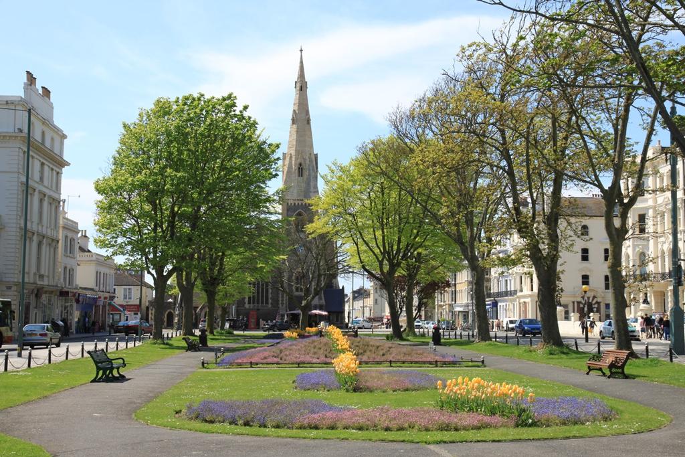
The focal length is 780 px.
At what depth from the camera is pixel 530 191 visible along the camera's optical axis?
32969 mm

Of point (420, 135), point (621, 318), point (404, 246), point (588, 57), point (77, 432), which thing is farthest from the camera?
point (404, 246)

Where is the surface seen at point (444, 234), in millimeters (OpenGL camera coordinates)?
(6939, -409, -52750)

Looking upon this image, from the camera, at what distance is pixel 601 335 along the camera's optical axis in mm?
55250

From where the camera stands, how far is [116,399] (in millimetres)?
19047

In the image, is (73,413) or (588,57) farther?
(588,57)

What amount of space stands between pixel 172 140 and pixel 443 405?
110ft

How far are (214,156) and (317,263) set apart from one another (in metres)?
26.5

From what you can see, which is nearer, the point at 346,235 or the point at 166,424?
the point at 166,424

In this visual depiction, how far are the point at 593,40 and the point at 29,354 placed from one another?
21.1 metres

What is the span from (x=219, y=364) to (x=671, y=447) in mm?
20679

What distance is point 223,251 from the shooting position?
162 ft

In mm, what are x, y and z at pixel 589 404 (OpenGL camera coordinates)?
(5130, -3662, -16141)

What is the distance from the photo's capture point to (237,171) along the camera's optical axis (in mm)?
47469

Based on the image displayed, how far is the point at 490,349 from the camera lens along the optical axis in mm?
40219

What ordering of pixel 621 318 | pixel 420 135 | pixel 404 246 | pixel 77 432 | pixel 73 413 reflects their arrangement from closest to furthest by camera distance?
1. pixel 77 432
2. pixel 73 413
3. pixel 621 318
4. pixel 420 135
5. pixel 404 246

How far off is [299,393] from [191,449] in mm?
8041

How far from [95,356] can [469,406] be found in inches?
523

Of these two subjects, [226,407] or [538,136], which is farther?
[538,136]

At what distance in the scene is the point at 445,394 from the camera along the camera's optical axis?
15656 mm

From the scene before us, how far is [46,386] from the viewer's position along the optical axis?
21375mm

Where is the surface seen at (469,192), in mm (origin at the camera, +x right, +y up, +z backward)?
(7045, 1997, -42875)

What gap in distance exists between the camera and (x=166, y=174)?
1763 inches
